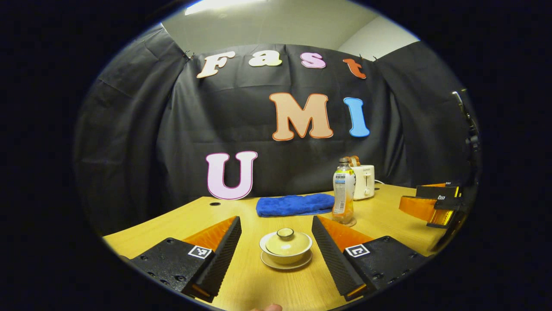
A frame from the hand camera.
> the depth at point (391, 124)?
66.5 cm
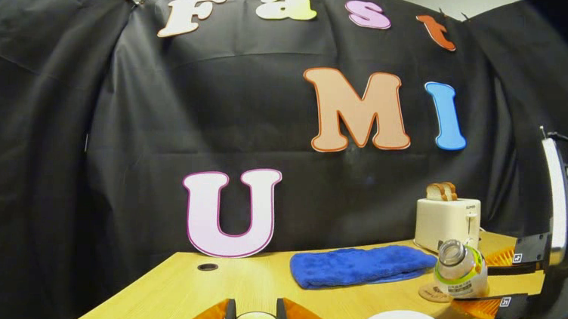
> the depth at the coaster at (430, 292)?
29.8 cm
